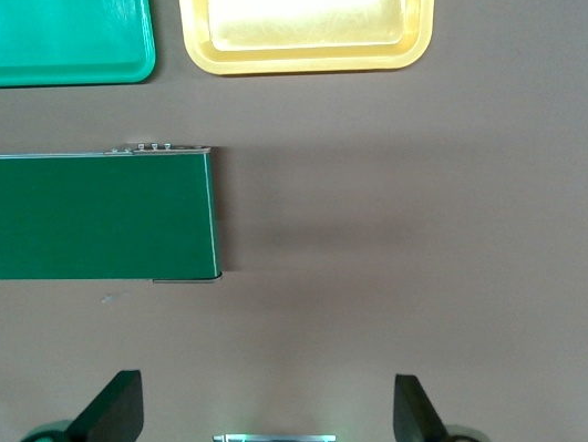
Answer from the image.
1. The spot at pixel 166,0 is how far from the camera, in millimetres?
477 millimetres
2. Please verify whether the lens is less than 300 millimetres from the spot at pixel 73,145. Write 1 for yes and 0 for no.
0
3. The spot at pixel 51,365 — depth, in millimetres?
657 millimetres
4. Quick one: depth of the spot at pixel 129,256, in millimetres?
508 millimetres
5. Looking at this photo, what's the depth of the spot at pixel 401,82, in millimetres?
493 millimetres
6. how far away is the spot at pixel 184,216 from the camera in this shot
Measure in millimetres.
492 millimetres
7. What distance is the spot at pixel 557,357 from the camera at, in millimetres?
607 millimetres
